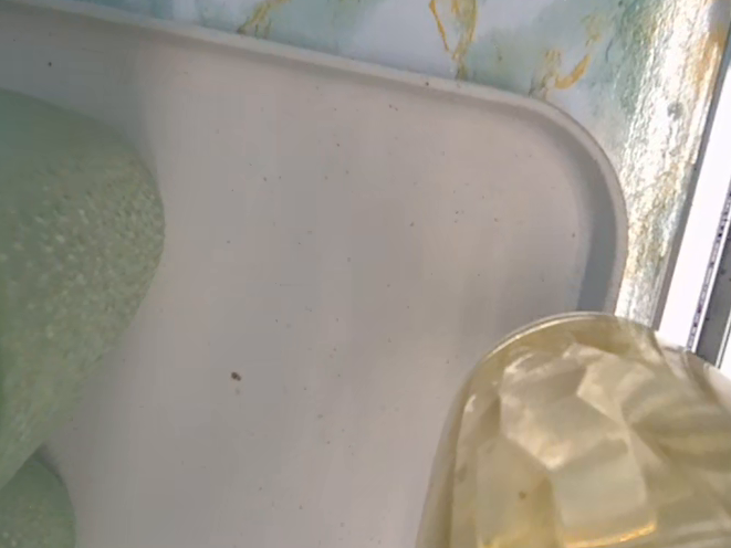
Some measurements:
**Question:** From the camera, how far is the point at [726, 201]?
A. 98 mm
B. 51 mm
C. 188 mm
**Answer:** C.

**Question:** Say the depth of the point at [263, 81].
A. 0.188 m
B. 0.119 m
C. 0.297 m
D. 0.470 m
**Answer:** A.

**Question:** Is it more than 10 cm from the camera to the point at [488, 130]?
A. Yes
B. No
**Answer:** A.

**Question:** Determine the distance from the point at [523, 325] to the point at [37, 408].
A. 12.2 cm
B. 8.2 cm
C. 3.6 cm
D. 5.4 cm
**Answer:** A.

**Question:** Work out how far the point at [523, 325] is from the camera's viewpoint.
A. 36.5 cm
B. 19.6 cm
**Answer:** B.

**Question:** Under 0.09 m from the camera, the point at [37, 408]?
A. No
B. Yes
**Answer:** A.

